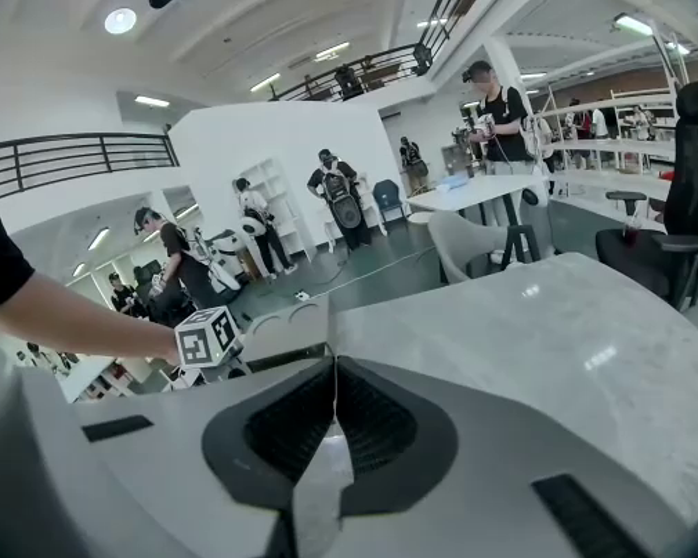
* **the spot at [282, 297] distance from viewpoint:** 2.621 m
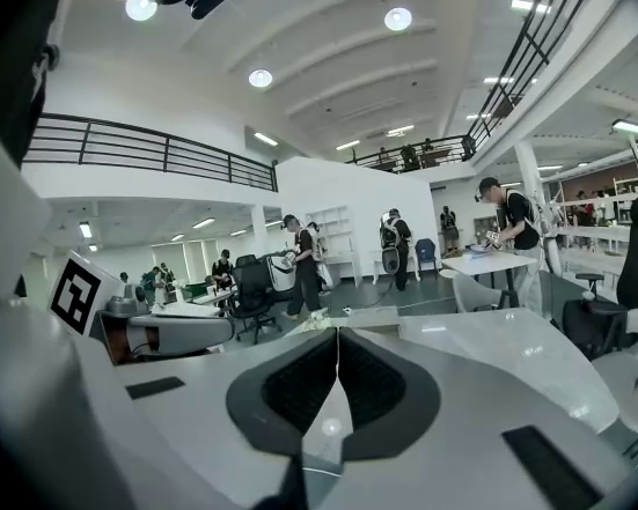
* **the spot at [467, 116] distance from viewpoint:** 4.138 m
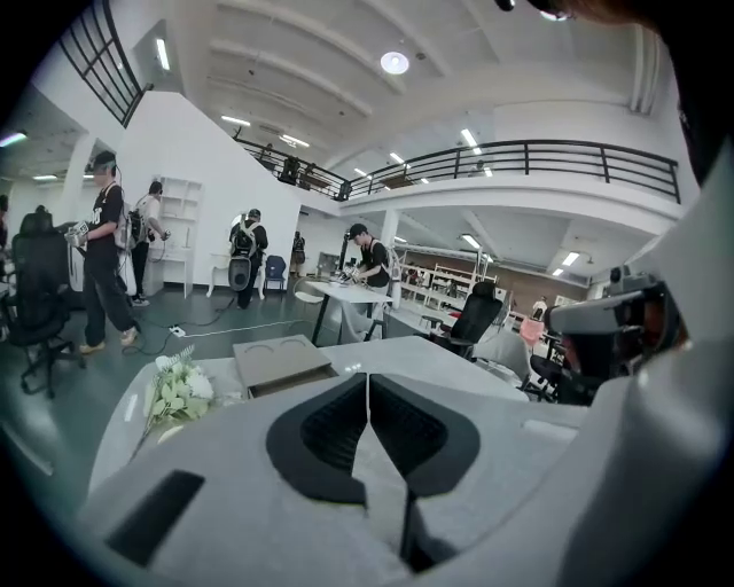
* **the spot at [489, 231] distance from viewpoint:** 4.006 m
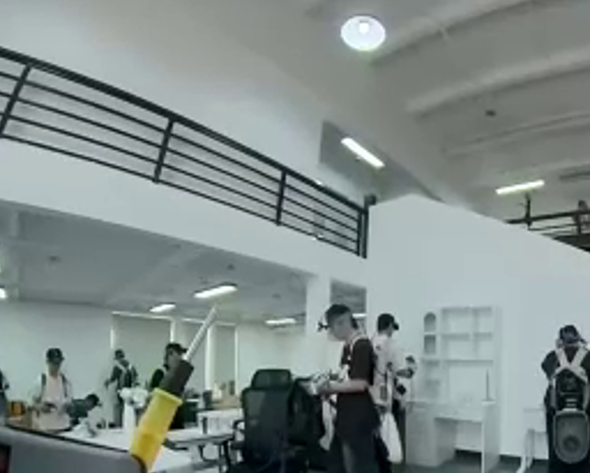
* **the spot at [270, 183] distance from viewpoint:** 4.790 m
